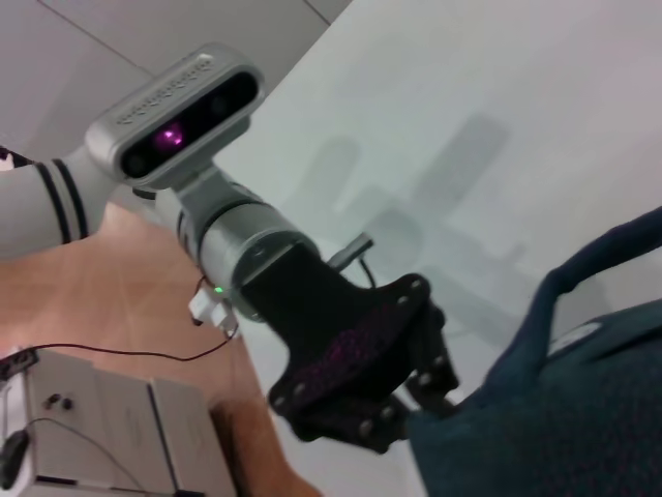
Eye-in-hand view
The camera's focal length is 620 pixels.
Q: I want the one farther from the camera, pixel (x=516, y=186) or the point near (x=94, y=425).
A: The point near (x=94, y=425)
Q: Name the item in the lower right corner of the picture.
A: dark teal fabric item with a strap
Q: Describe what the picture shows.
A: A grey and white robot arm with a camera mounted on it and a black gripper reaches to a dark teal fabric item with a strap, with a set of drawers in the background.
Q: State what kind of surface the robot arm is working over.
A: It is working over a smooth white surface.
